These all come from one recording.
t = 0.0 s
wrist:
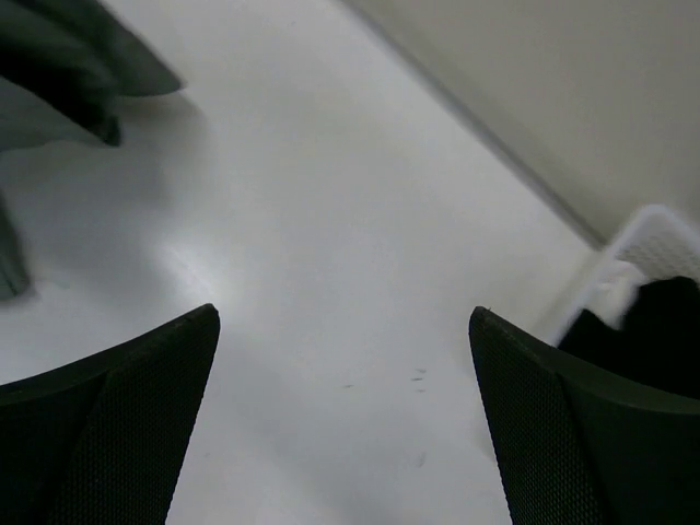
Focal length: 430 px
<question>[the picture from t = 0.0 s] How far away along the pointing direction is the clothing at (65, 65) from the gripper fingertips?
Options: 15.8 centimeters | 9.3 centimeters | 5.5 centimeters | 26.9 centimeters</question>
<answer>26.9 centimeters</answer>
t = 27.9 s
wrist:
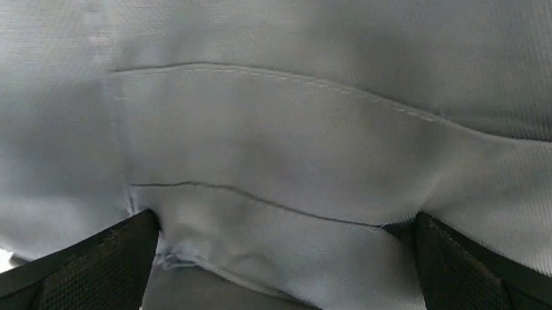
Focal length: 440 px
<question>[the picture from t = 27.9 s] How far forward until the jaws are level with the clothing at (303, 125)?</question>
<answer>0.6 centimeters</answer>
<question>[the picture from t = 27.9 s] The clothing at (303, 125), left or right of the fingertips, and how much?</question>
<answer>right by 0.6 centimeters</answer>
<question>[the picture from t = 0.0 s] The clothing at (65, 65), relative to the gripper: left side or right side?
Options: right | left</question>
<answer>left</answer>
